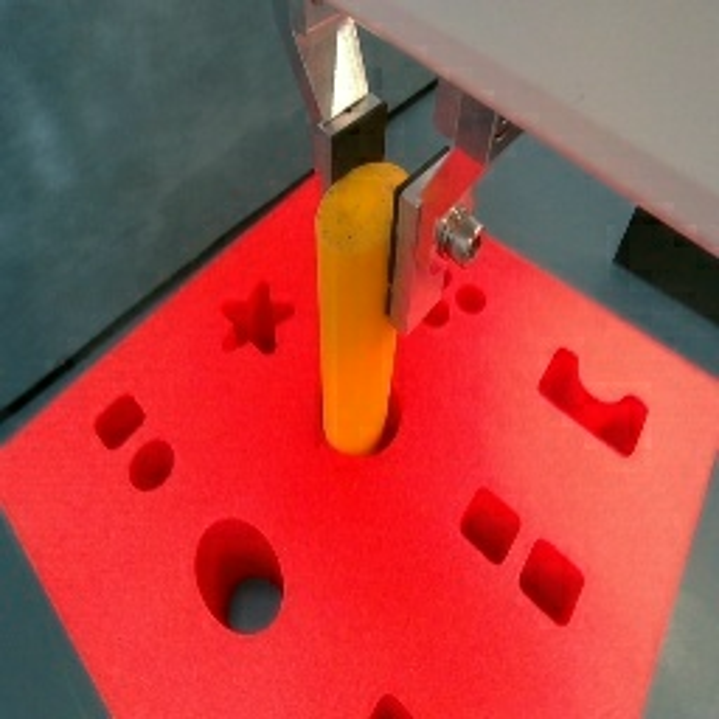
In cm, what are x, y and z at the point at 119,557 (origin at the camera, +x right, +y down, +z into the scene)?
(-8.5, 5.4, 16.1)

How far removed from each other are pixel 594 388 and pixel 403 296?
118mm

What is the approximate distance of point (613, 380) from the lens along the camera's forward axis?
195 millimetres

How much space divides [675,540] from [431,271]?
0.12m

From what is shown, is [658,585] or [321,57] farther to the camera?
[658,585]

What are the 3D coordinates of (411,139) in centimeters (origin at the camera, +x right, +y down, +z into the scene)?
(5.3, -14.7, 38.5)

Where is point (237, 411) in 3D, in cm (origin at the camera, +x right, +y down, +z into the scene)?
(-4.9, 1.6, 19.1)

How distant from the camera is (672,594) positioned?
0.15 metres

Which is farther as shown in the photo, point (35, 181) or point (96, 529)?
point (35, 181)

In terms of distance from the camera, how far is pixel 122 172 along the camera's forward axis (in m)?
0.28

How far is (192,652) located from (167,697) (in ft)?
0.04

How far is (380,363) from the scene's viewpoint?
15.5 centimetres

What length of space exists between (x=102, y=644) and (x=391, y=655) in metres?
0.10

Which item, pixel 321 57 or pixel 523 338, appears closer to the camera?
pixel 321 57

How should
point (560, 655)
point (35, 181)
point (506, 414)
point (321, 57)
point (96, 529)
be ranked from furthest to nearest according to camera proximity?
point (35, 181) → point (506, 414) → point (96, 529) → point (560, 655) → point (321, 57)

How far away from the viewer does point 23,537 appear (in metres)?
0.17

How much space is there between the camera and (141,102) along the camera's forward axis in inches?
11.28

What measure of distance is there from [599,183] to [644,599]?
0.28 meters

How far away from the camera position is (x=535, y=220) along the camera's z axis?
0.33 meters

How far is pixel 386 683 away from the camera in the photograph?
14.0 centimetres

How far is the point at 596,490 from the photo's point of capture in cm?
17.1

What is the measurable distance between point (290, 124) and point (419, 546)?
0.27 metres

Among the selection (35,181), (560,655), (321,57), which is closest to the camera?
(321,57)
